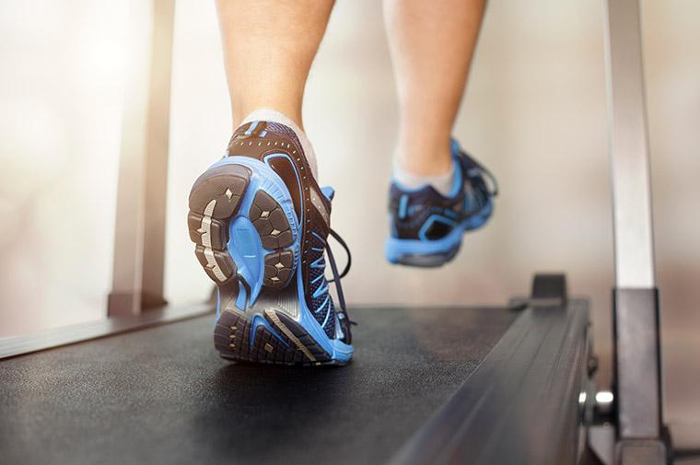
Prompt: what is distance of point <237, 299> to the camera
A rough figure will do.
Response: 31 in.

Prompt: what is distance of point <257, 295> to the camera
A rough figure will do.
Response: 30 in.

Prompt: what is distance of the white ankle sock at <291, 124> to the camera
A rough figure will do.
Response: 31 in.

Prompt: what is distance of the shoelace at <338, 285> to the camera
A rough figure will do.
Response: 34 in.

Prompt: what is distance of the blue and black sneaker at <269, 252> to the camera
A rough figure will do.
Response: 30 in.

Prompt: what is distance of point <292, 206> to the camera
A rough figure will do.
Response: 29 in.

